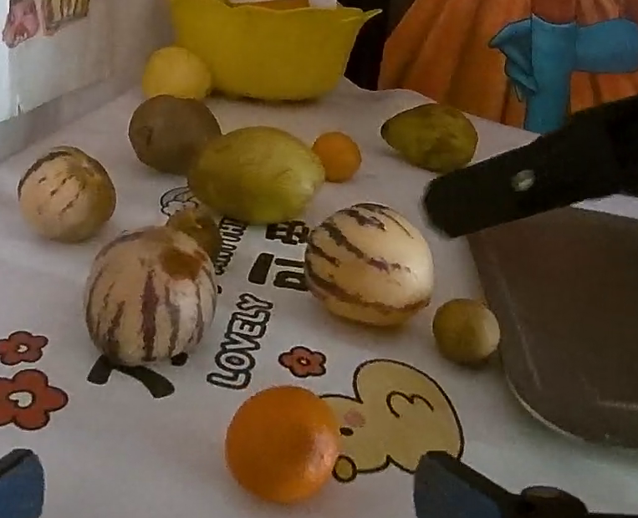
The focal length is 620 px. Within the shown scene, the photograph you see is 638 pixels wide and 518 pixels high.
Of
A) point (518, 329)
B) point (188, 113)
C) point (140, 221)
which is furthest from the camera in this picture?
point (188, 113)

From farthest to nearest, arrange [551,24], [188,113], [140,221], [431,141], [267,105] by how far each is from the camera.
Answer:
[551,24], [267,105], [431,141], [188,113], [140,221]

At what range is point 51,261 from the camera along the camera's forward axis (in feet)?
0.885

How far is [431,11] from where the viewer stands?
34.36 inches

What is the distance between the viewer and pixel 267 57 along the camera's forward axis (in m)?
0.543

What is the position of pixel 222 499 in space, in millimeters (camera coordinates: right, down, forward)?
(-27, 70, 170)

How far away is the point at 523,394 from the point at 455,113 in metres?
0.298

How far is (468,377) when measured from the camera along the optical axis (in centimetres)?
24.6

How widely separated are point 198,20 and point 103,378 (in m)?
0.421

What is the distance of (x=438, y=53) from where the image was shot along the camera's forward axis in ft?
2.959

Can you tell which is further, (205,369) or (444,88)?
(444,88)

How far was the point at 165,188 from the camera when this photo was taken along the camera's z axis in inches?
14.53

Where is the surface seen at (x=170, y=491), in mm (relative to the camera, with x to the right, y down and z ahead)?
(-42, 67, 167)

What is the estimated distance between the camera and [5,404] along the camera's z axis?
184 mm

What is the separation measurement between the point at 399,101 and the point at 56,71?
15.36 inches

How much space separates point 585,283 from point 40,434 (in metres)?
0.305

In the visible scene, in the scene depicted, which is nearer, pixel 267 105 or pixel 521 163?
pixel 521 163

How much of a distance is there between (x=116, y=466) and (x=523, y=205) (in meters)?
0.138

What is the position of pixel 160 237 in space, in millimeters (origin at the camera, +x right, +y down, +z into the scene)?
(-55, -8, 213)

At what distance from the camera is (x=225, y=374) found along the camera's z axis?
0.222 metres

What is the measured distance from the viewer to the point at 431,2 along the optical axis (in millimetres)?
868

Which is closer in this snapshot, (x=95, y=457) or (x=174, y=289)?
(x=95, y=457)

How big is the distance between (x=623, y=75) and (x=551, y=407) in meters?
0.836
